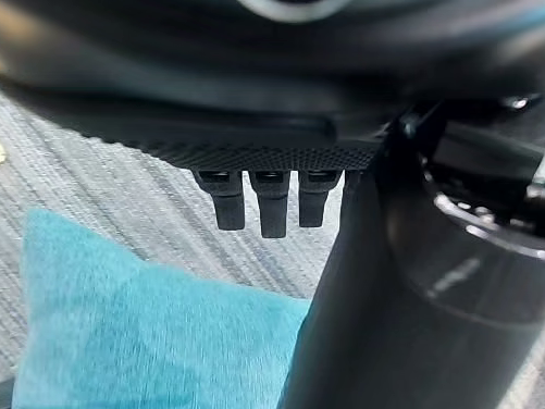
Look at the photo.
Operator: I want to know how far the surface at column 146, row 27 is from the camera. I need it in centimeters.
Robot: 4.9 cm.
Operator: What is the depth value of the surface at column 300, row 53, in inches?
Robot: 2.0 in.
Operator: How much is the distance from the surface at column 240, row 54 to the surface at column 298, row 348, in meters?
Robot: 0.076 m.
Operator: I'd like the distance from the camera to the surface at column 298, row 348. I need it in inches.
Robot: 3.6 in.
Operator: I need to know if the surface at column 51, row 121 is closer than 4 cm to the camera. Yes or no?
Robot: No.
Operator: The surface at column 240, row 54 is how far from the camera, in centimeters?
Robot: 5.1 cm.
